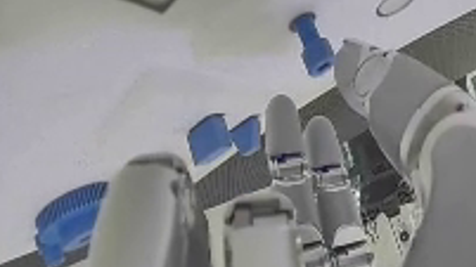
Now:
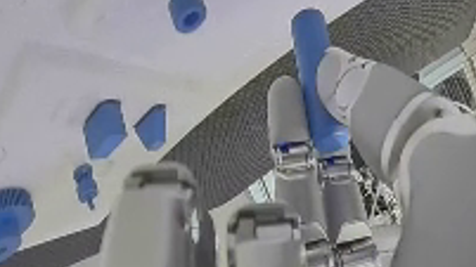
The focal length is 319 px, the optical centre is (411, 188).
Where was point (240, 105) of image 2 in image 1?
[314, 108]
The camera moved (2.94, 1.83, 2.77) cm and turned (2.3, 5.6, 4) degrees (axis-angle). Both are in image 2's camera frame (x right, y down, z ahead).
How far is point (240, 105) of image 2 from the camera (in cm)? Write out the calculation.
Same point in image 1: (314, 108)
Lens distortion: too large to triangulate
Estimated depth ≈ 26.4 cm
